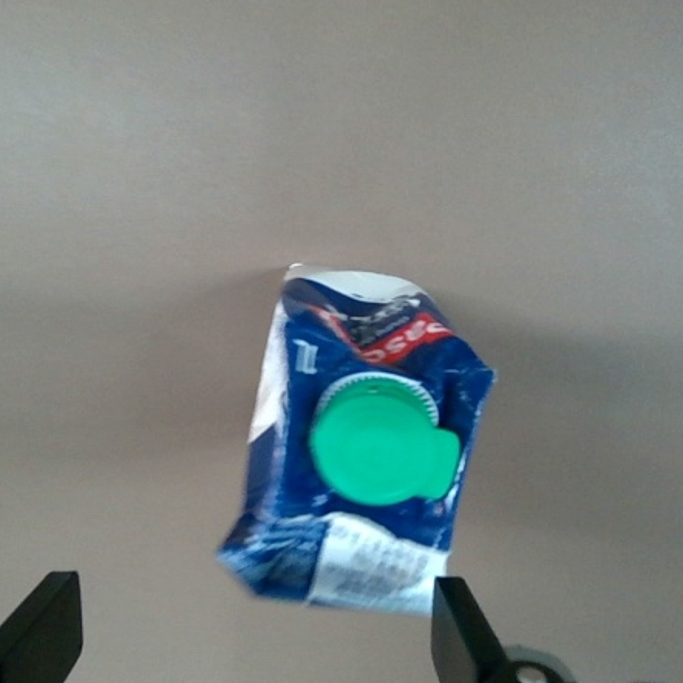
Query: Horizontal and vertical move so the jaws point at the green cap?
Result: Right by 3.1cm, up by 4.1cm.
